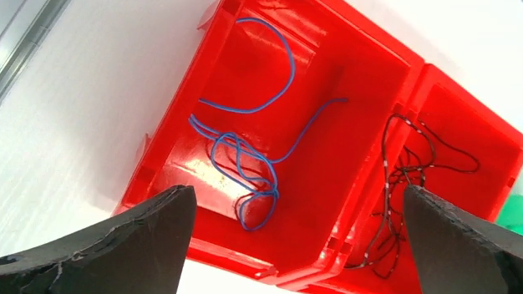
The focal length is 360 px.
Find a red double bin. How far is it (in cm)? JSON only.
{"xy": [357, 66], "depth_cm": 25.3}
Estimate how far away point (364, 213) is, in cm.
21.9
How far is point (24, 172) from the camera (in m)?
0.22
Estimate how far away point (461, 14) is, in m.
0.32
